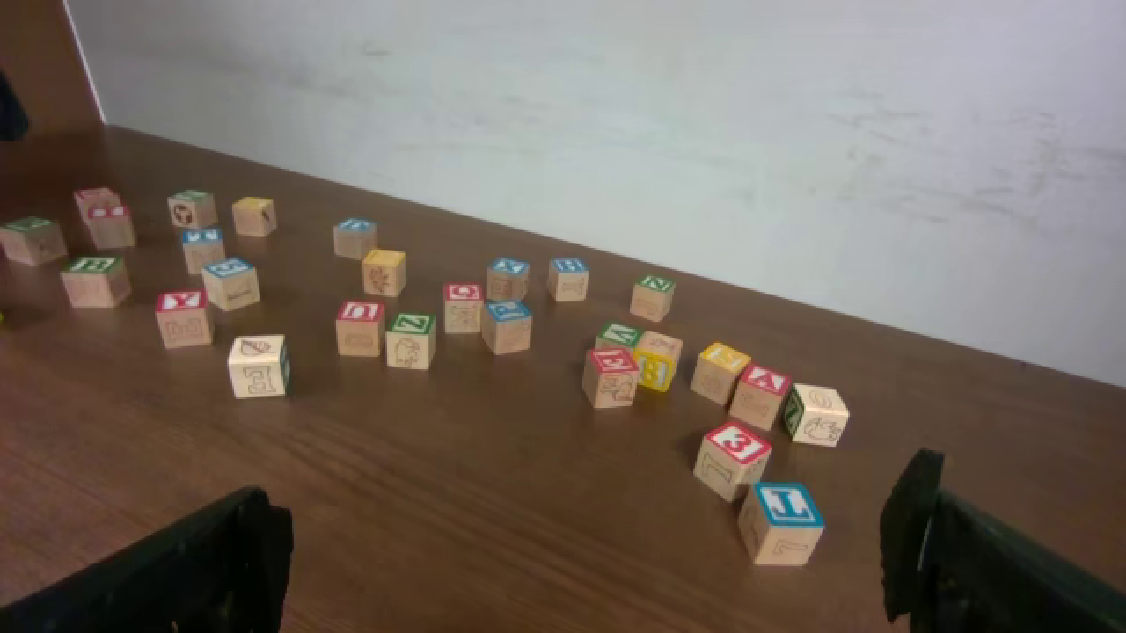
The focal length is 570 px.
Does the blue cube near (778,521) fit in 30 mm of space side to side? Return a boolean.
False
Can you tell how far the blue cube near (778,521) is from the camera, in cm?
Somewhere near 29 cm.
